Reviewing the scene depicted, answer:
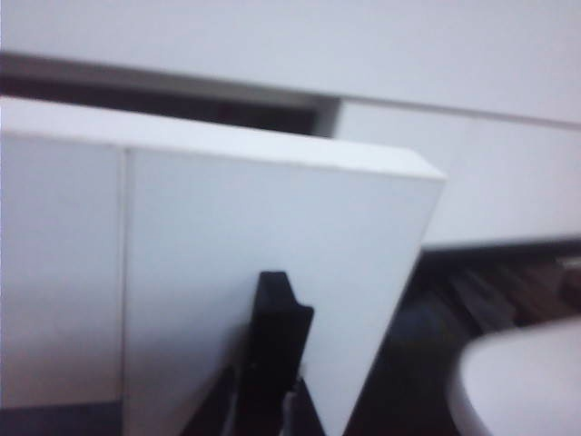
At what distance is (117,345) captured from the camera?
3.59 inches

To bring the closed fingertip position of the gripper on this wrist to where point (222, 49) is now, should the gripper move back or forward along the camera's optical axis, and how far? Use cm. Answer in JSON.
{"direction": "forward", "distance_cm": 3.0}

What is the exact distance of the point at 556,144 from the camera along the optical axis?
21.5 centimetres

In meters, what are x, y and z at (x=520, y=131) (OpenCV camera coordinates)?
(0.107, -0.042, 0.199)

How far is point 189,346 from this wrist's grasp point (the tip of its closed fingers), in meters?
0.019

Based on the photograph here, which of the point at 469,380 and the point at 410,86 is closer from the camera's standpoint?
the point at 410,86

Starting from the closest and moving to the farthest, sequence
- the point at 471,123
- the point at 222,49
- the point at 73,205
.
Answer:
the point at 73,205 < the point at 222,49 < the point at 471,123

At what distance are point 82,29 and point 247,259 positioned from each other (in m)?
0.077

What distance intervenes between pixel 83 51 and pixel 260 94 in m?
0.053

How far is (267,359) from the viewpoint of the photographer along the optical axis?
0.085 metres

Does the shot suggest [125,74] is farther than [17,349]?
Yes

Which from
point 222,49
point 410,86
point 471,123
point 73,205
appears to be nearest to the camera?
point 73,205

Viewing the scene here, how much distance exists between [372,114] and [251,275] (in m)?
0.094

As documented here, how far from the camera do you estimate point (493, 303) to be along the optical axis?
0.917 ft

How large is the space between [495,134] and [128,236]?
17.4cm

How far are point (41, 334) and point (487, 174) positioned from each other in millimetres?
196

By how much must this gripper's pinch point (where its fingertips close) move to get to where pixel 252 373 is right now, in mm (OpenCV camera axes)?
(0, -6, -8)

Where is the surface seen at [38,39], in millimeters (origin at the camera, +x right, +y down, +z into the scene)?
(-67, -46, 106)

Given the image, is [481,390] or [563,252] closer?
[481,390]

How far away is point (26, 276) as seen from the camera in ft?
0.247

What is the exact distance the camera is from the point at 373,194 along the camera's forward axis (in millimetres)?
89

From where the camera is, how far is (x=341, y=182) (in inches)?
3.32

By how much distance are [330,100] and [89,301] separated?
0.105m

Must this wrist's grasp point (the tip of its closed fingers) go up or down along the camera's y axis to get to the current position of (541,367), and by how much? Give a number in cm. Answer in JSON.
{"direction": "down", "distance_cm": 3.5}

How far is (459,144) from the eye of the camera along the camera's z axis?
187mm

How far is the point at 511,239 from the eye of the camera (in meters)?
0.248

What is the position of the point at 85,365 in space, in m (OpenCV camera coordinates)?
(-0.047, 0.032, 0.091)
